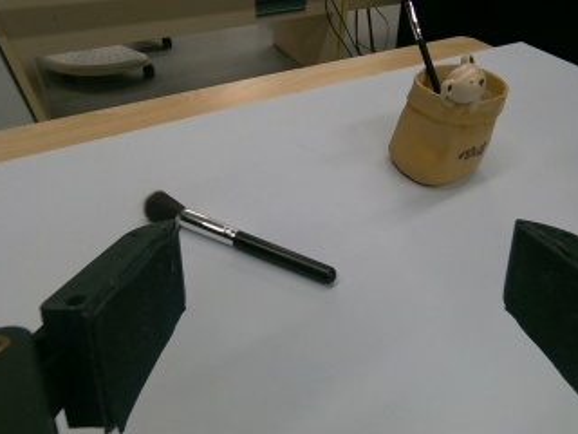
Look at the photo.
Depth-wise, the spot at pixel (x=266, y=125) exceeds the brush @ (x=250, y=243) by 5.0 in.
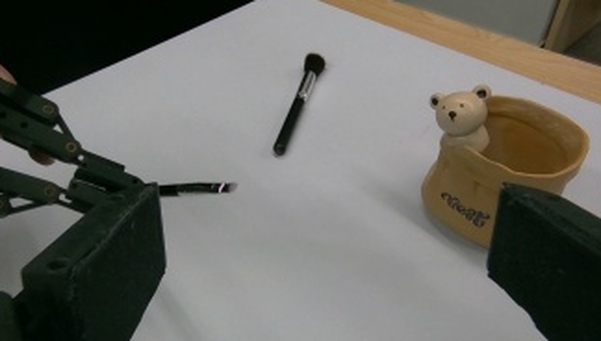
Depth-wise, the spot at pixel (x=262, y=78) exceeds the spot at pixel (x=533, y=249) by 14.6 in.
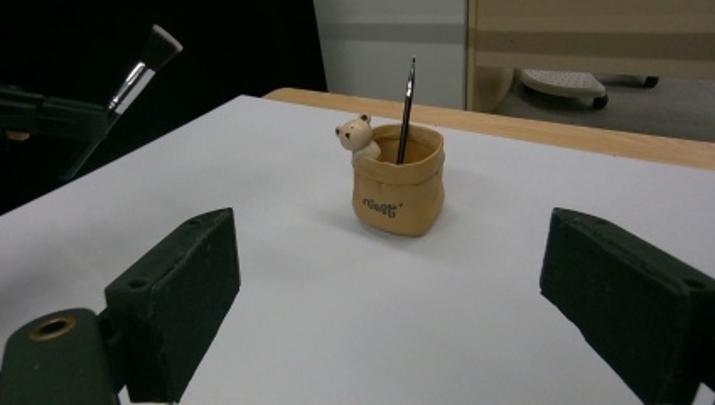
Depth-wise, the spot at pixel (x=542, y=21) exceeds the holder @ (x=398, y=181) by 38.4 in.
